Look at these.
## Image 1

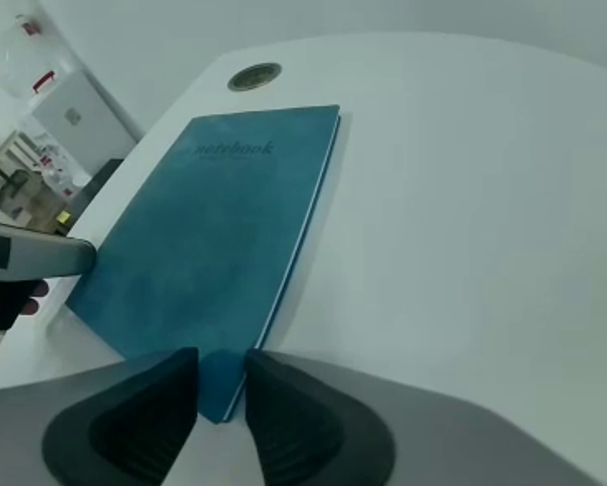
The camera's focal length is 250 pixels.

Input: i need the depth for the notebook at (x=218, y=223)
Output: 5.8 inches
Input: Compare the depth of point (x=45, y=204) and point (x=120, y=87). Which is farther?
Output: Point (x=45, y=204)
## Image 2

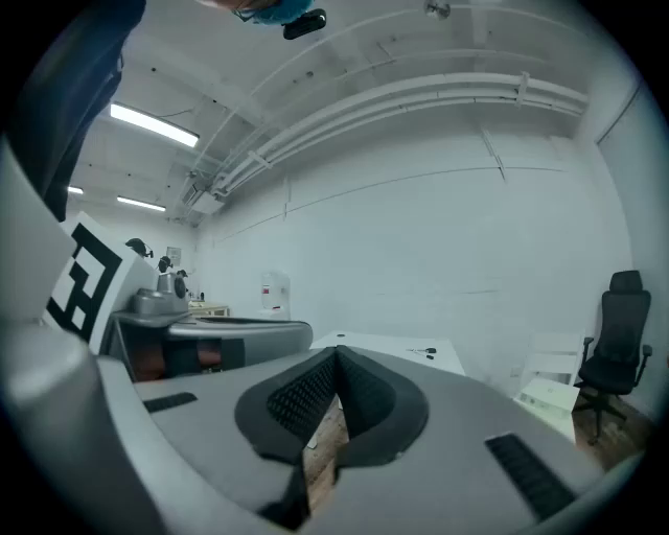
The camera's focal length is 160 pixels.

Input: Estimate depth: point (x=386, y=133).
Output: 58.0 inches
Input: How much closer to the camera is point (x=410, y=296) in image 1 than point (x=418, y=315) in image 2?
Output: 43.3 inches
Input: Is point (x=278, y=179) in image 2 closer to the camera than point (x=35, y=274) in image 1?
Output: No
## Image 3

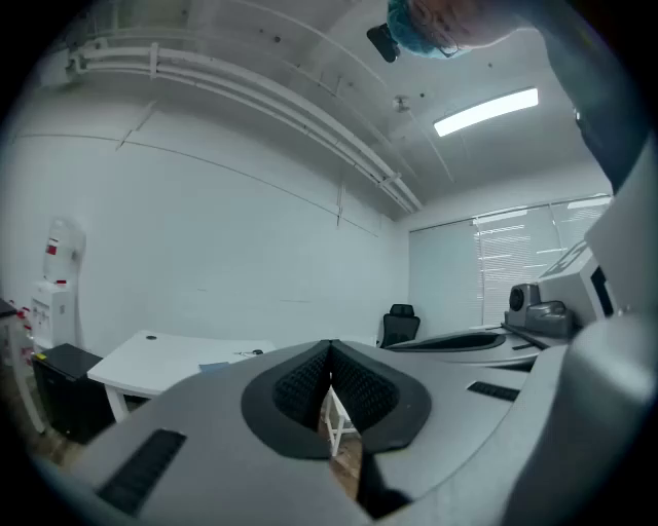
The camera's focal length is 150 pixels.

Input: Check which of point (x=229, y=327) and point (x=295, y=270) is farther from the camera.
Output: Point (x=295, y=270)
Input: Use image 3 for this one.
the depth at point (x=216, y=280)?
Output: 42.6 inches
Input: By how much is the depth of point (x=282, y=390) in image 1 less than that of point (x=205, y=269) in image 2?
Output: 137.0 inches
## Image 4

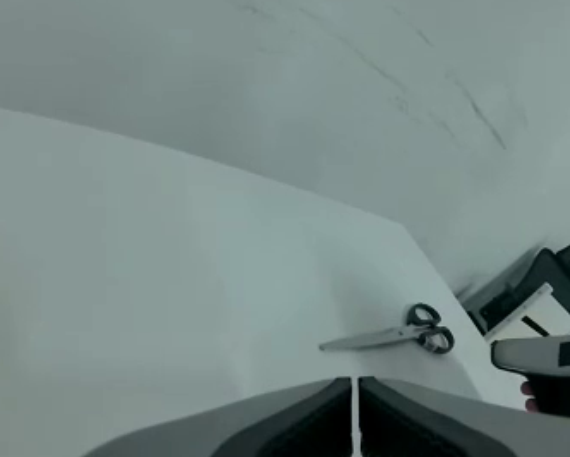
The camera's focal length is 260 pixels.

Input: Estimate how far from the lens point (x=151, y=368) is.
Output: 4.8 inches
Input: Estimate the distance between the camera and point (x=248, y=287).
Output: 7.6 inches
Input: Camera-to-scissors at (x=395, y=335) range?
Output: 8.2 inches
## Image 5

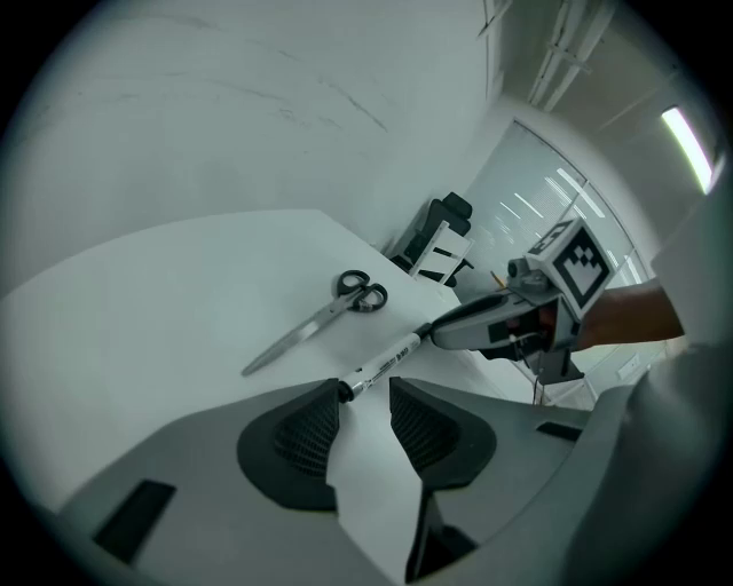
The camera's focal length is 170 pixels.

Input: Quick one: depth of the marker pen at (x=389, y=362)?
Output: 5.2 inches
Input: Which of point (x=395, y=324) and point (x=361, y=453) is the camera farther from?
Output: Point (x=395, y=324)
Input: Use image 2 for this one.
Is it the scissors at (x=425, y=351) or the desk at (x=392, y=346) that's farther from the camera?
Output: The desk
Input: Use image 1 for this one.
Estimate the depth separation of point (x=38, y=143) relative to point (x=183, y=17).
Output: 6.9 inches
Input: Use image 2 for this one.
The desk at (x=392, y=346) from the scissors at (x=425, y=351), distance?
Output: 8.5 inches
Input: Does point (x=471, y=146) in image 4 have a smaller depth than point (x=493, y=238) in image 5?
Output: Yes
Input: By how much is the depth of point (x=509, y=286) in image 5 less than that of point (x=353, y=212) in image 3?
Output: 77.1 inches
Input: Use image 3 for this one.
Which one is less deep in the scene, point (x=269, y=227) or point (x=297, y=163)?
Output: Point (x=269, y=227)
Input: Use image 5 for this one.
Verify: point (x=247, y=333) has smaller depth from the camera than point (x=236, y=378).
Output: No
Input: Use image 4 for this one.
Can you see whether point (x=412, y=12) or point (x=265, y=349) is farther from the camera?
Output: Point (x=412, y=12)
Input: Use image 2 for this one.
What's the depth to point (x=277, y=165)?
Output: 92.8 inches
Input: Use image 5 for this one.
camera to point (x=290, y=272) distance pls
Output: 7.2 inches
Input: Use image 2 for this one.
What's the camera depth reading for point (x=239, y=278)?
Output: 101.2 inches
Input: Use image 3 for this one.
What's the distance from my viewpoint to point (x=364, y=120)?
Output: 58.6 inches
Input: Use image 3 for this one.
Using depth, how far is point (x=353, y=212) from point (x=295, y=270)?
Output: 47.9 inches
